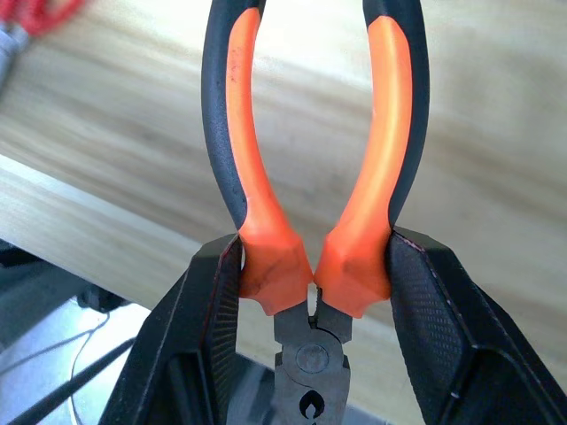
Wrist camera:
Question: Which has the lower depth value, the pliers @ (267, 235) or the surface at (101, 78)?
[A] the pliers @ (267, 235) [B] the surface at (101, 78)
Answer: A

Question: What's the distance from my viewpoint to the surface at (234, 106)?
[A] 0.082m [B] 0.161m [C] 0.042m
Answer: A

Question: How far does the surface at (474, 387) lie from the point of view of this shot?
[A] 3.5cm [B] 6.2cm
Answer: B

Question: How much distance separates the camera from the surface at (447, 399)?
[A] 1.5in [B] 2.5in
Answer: B

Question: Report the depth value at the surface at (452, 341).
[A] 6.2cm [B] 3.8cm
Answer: A

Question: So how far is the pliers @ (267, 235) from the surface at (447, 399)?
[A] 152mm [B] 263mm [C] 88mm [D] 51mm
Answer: D

